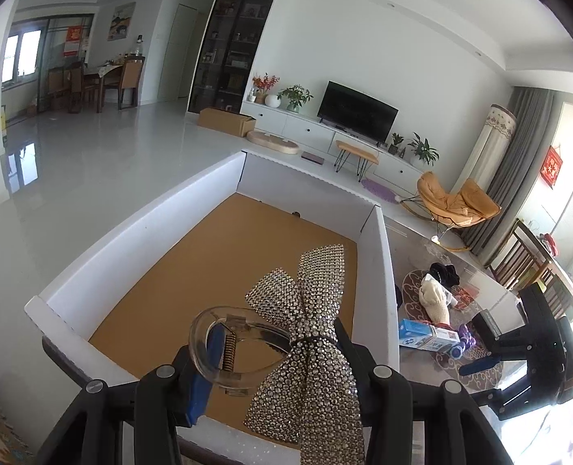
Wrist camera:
[INFO] point (x=443, y=187) camera range (m): 2.78
[INFO] point (x=224, y=428) camera distance (m): 0.11
[INFO] range to point (x=361, y=115) (m): 2.70
[INFO] point (x=390, y=436) vs point (x=375, y=156) farther: point (x=375, y=156)
